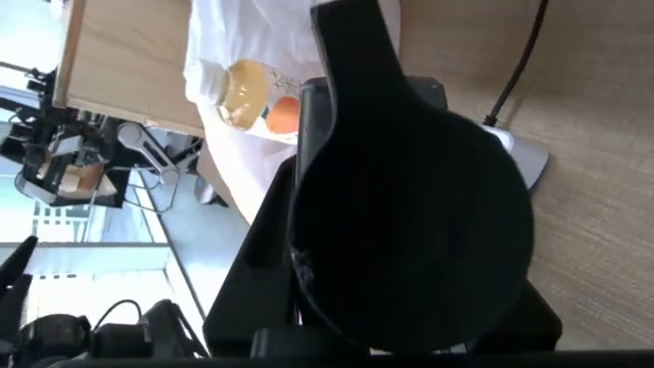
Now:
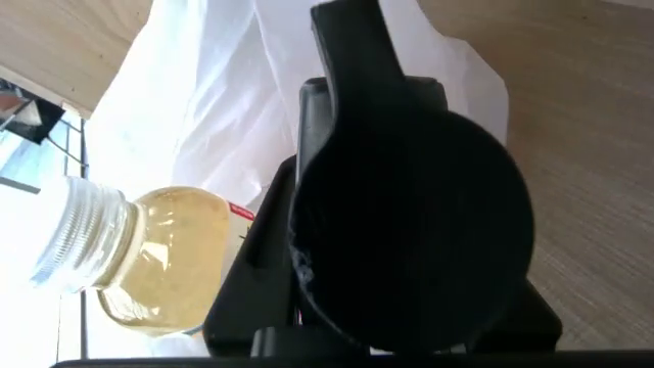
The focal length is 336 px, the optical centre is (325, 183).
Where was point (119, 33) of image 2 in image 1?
[162, 57]
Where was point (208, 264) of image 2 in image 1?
[263, 81]
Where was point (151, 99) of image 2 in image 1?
[210, 47]
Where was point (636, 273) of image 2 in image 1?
[461, 12]
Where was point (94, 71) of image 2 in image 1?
[157, 90]
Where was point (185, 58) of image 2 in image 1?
[218, 17]
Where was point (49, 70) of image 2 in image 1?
[132, 99]
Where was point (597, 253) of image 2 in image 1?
[446, 14]
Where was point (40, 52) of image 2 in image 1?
[124, 89]
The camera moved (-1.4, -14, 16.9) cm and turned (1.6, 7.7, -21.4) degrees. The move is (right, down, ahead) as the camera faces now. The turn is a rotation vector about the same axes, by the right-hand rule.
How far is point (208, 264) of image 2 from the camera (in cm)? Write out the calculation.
Same point in image 1: (263, 81)
Lens distortion: small
With the camera's turn undone = (263, 81) rotated by (-1.6, -7.7, 21.4) degrees = (258, 64)
Disparity in y = 64 - 264 = -200 px
Pixels from centre = 64 - 183 = -119 px
Depth = (focal length × move down - pixels from centre × move ahead) / disparity = (336 × (-14) - (-119) × 16.9) / (-200) = (-4704 - (-2011.1)) / (-200) = -2692.9 / (-200) = 13.5 cm
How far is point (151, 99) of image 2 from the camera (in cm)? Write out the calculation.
Same point in image 1: (210, 47)
Lens distortion: small
With the camera's turn undone = (210, 47) rotated by (-1.6, -7.7, 21.4) degrees = (219, 10)
Disparity in y = 10 - 99 = -89 px
Pixels from centre = 10 - 183 = -173 px
Depth = (focal length × move down - pixels from centre × move ahead) / disparity = (336 × (-14) - (-173) × 16.9) / (-89) = (-4704 - (-2923.7)) / (-89) = -1780.3 / (-89) = 20.0 cm
